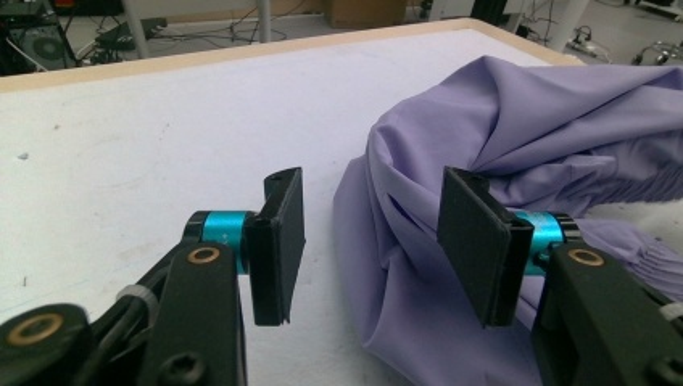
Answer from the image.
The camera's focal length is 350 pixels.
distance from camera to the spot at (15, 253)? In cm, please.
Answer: Approx. 16.6 centimeters
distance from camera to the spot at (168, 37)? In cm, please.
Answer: Approx. 196.1 centimeters
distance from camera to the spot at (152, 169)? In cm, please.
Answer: Approx. 21.7 centimeters
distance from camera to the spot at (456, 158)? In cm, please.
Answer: Approx. 19.2 centimeters
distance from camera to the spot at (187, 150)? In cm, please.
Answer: Approx. 23.4 centimeters
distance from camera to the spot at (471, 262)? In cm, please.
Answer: Approx. 8.6 centimeters
